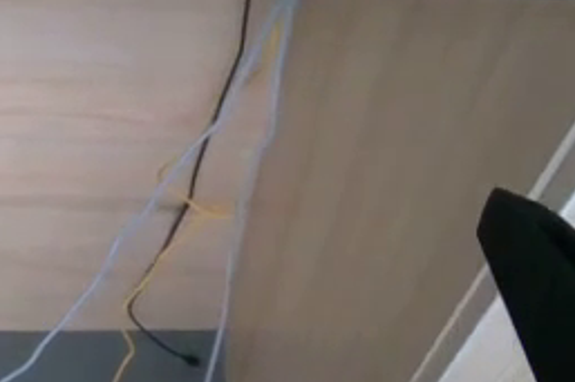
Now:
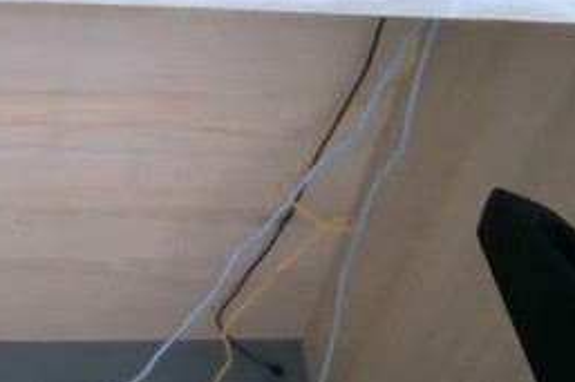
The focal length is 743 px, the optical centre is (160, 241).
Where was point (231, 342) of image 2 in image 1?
[140, 333]
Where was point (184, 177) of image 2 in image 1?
[74, 165]
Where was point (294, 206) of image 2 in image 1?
[188, 194]
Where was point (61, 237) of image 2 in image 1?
out of view
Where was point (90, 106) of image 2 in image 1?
out of view
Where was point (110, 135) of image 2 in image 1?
out of view
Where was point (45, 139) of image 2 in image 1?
out of view
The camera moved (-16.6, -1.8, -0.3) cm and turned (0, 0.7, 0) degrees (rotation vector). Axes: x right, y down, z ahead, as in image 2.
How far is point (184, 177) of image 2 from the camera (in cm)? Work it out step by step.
In image 1: (74, 165)
Lens distortion: small
Without the rotation = (74, 165) rotated by (0, -0.7, 0) degrees = (65, 165)
Parallax in x = 65 - 184 = -119 px
Pixels from centre = 65 - 160 = -95 px
Depth = (focal length * move right - pixels from centre * move ahead) / parallax = (743 * (-16.6) - (-95) * (-0.3)) / (-119) = (-12333.8 - 28.5) / (-119) = -12362.3 / (-119) = 103.9 cm
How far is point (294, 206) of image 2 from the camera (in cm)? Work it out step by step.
In image 1: (188, 194)
Lens distortion: small
Without the rotation = (188, 194) rotated by (0, -0.7, 0) degrees = (179, 194)
Parallax in x = 179 - 294 = -115 px
Pixels from centre = 179 - 160 = 19 px
Depth = (focal length * move right - pixels from centre * move ahead) / parallax = (743 * (-16.6) - 19 * (-0.3)) / (-115) = (-12333.8 - (-5.7)) / (-115) = -12328.1 / (-115) = 107.2 cm
